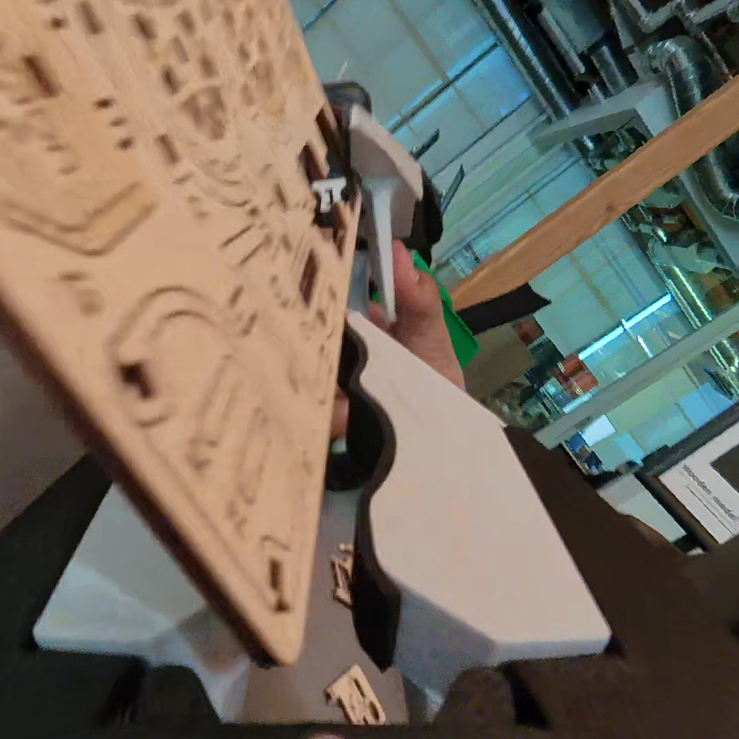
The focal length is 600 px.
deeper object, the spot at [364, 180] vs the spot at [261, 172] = the spot at [364, 180]
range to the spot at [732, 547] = 413mm
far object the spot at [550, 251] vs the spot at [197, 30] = the spot at [550, 251]
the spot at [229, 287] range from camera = 75mm
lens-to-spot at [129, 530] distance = 75mm
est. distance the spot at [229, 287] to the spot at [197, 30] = 43mm
